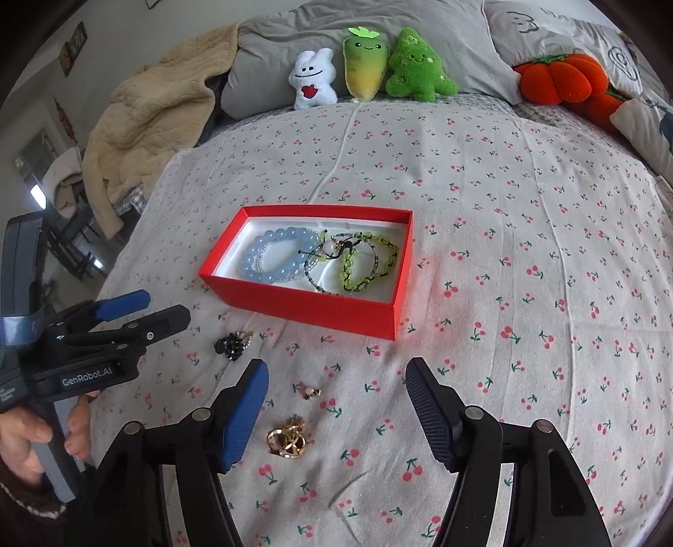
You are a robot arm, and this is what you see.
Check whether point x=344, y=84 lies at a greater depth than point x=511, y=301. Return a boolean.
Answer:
True
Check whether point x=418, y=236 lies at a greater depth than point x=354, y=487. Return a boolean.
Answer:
True
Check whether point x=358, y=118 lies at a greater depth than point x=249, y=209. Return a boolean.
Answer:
True
